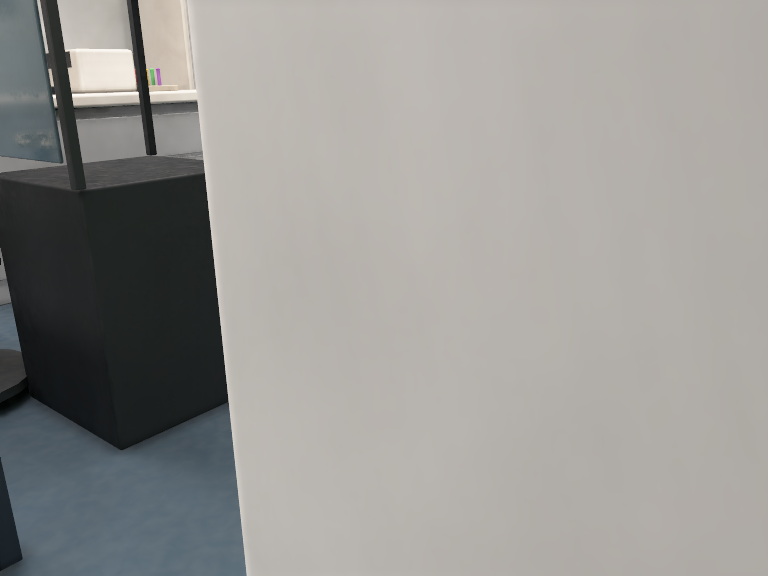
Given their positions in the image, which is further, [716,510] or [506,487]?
[506,487]

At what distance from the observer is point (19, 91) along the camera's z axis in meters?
1.67

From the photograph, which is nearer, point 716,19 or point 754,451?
point 716,19

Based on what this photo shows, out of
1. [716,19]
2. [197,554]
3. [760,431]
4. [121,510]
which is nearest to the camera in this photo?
[716,19]

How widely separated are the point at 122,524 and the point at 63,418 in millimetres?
639

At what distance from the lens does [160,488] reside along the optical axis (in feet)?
5.49

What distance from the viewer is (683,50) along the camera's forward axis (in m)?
0.20

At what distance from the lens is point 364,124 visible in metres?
0.29

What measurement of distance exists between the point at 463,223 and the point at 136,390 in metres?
1.75

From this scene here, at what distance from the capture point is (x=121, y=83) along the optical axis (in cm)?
362.1

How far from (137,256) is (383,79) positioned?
5.368 feet

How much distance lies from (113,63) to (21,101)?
2097mm

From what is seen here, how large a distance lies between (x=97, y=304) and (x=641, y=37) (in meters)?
1.72

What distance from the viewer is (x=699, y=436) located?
9.03 inches

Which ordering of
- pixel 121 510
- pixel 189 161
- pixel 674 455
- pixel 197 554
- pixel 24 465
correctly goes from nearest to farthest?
pixel 674 455 < pixel 197 554 < pixel 121 510 < pixel 24 465 < pixel 189 161

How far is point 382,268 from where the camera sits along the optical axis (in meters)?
0.30

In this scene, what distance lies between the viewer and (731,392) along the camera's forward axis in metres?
0.22

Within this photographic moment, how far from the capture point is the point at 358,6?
10.88 inches

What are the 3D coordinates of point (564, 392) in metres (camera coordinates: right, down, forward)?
(0.069, 0.040, 0.259)

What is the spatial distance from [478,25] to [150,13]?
4.70 m

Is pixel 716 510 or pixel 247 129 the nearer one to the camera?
pixel 716 510

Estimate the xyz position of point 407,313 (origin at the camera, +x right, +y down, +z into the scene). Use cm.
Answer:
(1.0, 1.1, 30.1)

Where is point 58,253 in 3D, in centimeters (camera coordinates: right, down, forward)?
(-86.2, -9.1, 178.7)
